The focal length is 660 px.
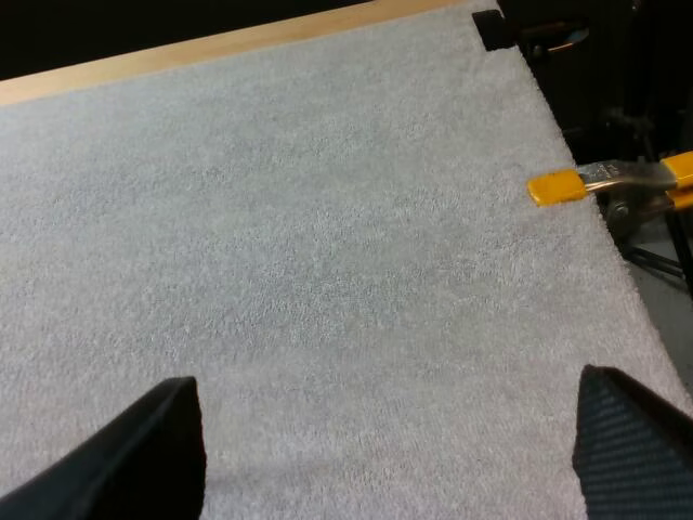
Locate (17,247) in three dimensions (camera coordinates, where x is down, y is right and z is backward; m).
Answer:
(-0.018, -0.277, -0.548)

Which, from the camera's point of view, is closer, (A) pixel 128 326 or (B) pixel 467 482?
(B) pixel 467 482

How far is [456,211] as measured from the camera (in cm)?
47.0

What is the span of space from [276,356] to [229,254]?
0.11 m

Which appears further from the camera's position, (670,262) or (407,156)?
(670,262)

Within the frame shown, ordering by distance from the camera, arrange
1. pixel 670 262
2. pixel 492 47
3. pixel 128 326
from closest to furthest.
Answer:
1. pixel 128 326
2. pixel 492 47
3. pixel 670 262

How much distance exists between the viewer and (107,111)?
0.67 m

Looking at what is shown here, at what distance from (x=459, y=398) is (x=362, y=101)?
12.44 inches

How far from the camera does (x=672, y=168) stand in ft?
1.59

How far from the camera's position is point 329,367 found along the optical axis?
1.314 ft

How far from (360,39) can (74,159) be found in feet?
0.98

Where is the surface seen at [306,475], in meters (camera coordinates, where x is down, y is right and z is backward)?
(0.111, -0.025, -0.357)

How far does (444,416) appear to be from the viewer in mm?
364

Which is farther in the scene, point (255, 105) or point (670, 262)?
point (670, 262)

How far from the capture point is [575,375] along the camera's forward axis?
36.5 cm

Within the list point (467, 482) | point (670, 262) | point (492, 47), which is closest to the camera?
point (467, 482)

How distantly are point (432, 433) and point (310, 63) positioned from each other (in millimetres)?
422

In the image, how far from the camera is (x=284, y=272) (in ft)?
1.52

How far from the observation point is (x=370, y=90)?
59.6 cm

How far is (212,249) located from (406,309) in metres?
0.16

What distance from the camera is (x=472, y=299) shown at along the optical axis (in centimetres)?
41.4

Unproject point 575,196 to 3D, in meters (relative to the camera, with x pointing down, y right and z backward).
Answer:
(-0.051, 0.154, -0.461)

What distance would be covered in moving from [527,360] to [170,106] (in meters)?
0.44
